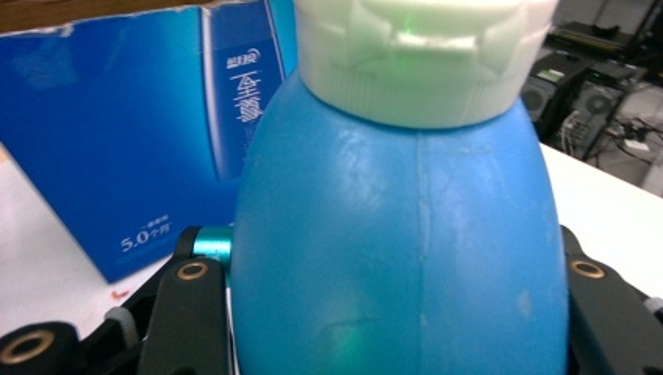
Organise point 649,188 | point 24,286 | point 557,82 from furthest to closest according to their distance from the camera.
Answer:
point 649,188 > point 557,82 > point 24,286

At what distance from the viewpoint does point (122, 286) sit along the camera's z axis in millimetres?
235

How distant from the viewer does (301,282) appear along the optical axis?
0.199 feet

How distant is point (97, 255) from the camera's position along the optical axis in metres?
0.21

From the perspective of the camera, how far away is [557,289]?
0.06 meters

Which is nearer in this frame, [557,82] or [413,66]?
[413,66]

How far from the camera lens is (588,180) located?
14.19 inches

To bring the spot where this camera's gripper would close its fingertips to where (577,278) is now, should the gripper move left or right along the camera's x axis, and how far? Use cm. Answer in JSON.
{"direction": "right", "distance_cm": 4.8}

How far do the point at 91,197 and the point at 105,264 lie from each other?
55 mm

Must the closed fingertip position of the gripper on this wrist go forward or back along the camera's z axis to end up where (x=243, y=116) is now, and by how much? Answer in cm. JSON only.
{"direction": "forward", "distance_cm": 11.5}

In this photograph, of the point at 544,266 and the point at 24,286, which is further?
the point at 24,286

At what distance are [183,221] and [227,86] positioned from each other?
102 mm

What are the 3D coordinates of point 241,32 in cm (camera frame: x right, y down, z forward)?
(-5.2, -8.9, 19.5)

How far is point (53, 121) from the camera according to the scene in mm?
163

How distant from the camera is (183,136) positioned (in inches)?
8.19

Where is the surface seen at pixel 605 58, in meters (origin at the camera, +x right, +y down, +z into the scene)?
(1.169, -0.547, 1.435)

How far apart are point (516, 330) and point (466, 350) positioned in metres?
0.01

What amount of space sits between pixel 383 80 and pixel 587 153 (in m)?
1.73

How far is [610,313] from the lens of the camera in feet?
0.22

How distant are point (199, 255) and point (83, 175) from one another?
13.6cm

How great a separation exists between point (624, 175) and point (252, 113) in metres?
1.78

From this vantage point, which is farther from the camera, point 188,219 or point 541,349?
point 188,219

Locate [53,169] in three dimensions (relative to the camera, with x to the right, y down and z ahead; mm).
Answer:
(-143, -9, 174)

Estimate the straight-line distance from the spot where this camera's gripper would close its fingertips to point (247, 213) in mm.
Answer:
49

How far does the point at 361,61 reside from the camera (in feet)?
0.18

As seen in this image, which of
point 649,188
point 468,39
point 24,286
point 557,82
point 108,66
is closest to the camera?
point 468,39

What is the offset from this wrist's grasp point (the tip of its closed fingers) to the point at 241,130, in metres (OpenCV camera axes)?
(-0.070, -0.045, 0.120)
